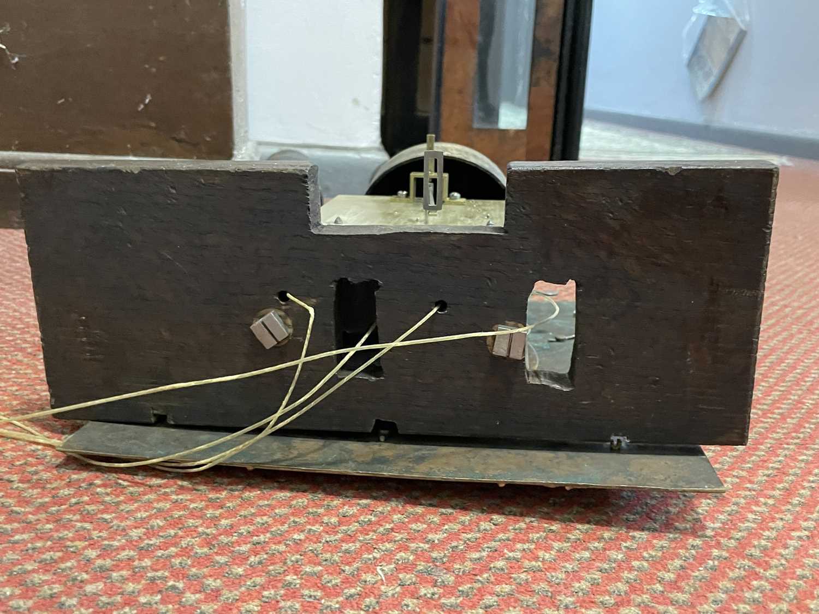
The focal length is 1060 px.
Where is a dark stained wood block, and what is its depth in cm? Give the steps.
Location: (263, 242)
Endpoints: (34, 287), (757, 310)
Apparent size = √((757 - 34)² + (310 - 287)²) = 723 px
True size ≈ 31.9 cm
Depth = focal length · true size / apparent size = 1060 · 31.9 / 723 = 46.8 cm
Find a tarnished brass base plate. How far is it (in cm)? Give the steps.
Location: (423, 457)
Endpoints: (65, 442), (713, 471)
Apparent size = √((713 - 65)² + (471 - 442)²) = 649 px
True size ≈ 29.0 cm
Depth = focal length · true size / apparent size = 1060 · 29.0 / 649 = 47.4 cm
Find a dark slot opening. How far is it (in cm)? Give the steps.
Location: (357, 324)
Endpoints: (353, 281), (362, 376)
Apparent size = √((362 - 353)² + (376 - 281)²) = 95 px
True size ≈ 4.6 cm
Depth = focal length · true size / apparent size = 1060 · 4.6 / 95 = 51.3 cm
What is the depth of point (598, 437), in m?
0.477
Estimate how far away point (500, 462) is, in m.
0.471
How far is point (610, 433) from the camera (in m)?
0.476
